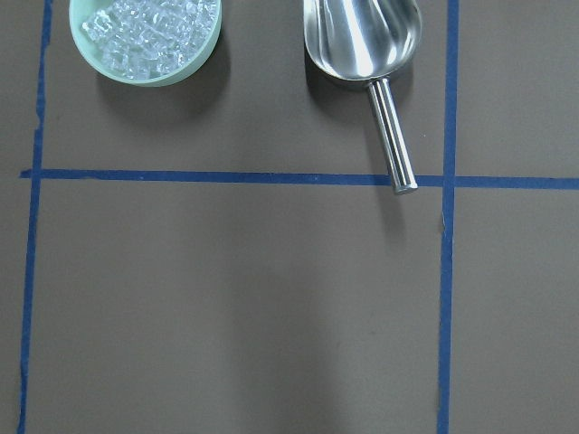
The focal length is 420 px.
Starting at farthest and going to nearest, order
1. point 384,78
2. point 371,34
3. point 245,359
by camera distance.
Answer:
point 245,359
point 371,34
point 384,78

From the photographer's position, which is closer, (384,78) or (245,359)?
(384,78)

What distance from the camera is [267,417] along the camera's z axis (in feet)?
1.259

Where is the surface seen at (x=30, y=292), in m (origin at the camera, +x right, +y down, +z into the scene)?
(-0.260, 0.077, 0.416)

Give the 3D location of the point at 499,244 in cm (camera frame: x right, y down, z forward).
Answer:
(18.3, 2.5, 36.6)

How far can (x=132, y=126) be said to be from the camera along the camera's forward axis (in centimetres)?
41.0

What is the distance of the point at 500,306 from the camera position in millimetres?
364

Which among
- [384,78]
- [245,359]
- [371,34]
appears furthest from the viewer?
[245,359]

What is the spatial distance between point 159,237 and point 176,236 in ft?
0.056

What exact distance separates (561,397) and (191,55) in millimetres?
435

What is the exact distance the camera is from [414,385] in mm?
370

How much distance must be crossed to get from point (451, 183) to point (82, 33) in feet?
1.153

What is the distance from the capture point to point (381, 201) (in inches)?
14.95

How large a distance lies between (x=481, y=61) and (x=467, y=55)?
0.014 m

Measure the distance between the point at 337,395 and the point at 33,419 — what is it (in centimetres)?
30.0

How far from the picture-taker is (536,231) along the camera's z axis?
1.192 feet

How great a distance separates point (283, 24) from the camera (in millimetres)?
396

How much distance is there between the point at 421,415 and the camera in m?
0.368

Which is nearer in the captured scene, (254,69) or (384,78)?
(384,78)

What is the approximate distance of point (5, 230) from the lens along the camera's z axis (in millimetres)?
422

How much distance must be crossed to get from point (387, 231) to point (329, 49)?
16.7 centimetres

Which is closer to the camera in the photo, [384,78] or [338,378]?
[384,78]

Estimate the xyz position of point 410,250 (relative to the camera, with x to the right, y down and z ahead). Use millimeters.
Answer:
(107, 32, 375)
